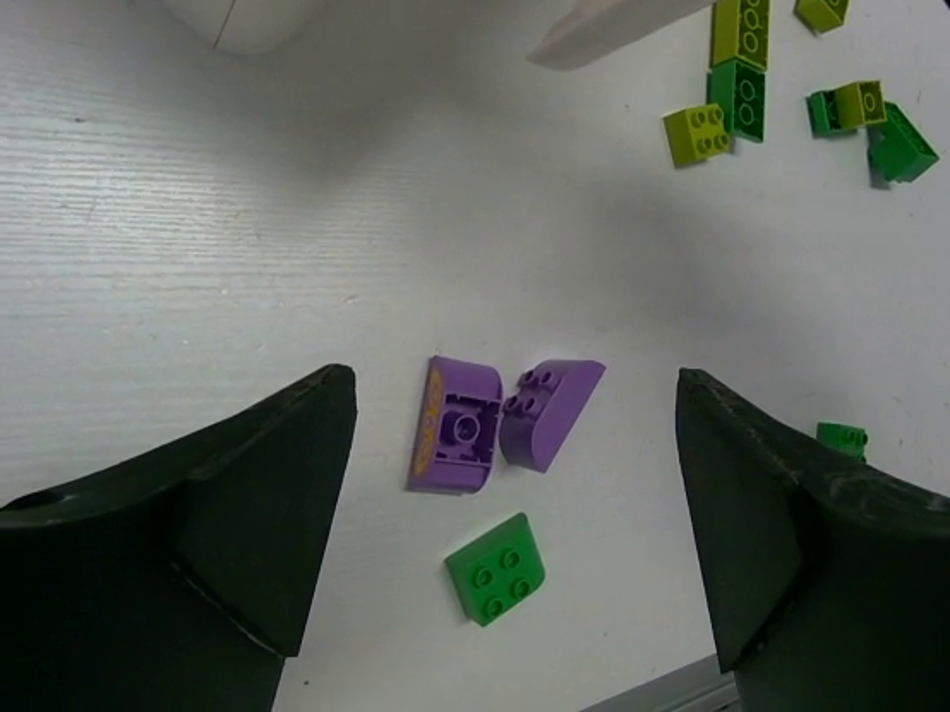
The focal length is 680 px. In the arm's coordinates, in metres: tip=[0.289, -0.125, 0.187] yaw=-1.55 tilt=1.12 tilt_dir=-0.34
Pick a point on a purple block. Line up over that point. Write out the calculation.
Purple block: at (554, 390)
Going straight down, the gripper lands at: (291, 384)
Gap right in the picture ≈ 0.117 m
Gap up in the picture ≈ -0.003 m
Picture right, in the arm's axes = (cos(yaw), sin(yaw)) = (cos(-1.55), sin(-1.55)) = (0.021, -1.000)
Picture up, in the arm's axes = (-sin(yaw), cos(yaw)) = (1.000, 0.021)
Move = gap right × picture right + gap up × picture up = 0.117 × (0.021, -1.000) + (-0.003) × (1.000, 0.021) = (-0.001, -0.117) m
Goal = tip + move = (0.289, -0.125) + (-0.001, -0.117) = (0.288, -0.242) m
Distance to move = √((-0.001)² + (-0.117)²) = 0.117 m
Lined up before moving (within 0.02 m)? 0.117 ≥ 0.02, so no
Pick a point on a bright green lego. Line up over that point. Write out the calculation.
Bright green lego: at (498, 570)
Going straight down, the gripper lands at: (291, 384)
Gap right in the picture ≈ 0.095 m
Gap up in the picture ≈ -0.089 m
Picture right, in the arm's axes = (cos(yaw), sin(yaw)) = (cos(-1.55), sin(-1.55)) = (0.021, -1.000)
Picture up, in the arm's axes = (-sin(yaw), cos(yaw)) = (1.000, 0.021)
Move = gap right × picture right + gap up × picture up = 0.095 × (0.021, -1.000) + (-0.089) × (1.000, 0.021) = (-0.087, -0.097) m
Goal = tip + move = (0.289, -0.125) + (-0.087, -0.097) = (0.202, -0.222) m
Distance to move = √((-0.087)² + (-0.097)²) = 0.130 m
Lined up before moving (within 0.02 m)? 0.130 ≥ 0.02, so no
